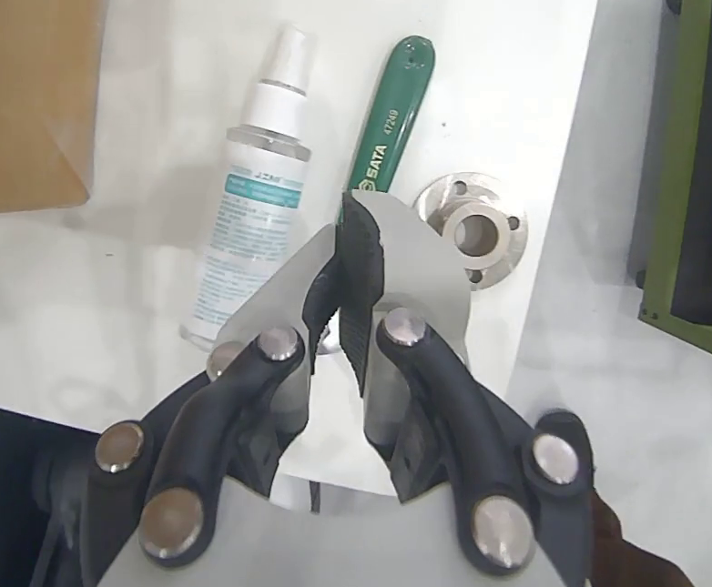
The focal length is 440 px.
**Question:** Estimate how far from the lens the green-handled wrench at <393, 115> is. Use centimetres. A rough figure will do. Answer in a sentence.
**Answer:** The estimated depth of the green-handled wrench at <393, 115> from the camera is 19 centimetres.

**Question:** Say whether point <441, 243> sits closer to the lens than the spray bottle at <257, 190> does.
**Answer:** yes

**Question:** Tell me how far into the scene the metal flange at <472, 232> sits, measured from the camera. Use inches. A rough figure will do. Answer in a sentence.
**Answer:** The camera is separated from the metal flange at <472, 232> by 8 inches.

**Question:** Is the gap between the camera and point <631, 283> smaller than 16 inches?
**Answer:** no

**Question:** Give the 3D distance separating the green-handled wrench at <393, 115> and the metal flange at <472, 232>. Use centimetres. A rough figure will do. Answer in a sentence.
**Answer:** In the real scene, the green-handled wrench at <393, 115> and the metal flange at <472, 232> are separated by 6 centimetres, point to point.

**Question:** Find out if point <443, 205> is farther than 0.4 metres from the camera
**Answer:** no

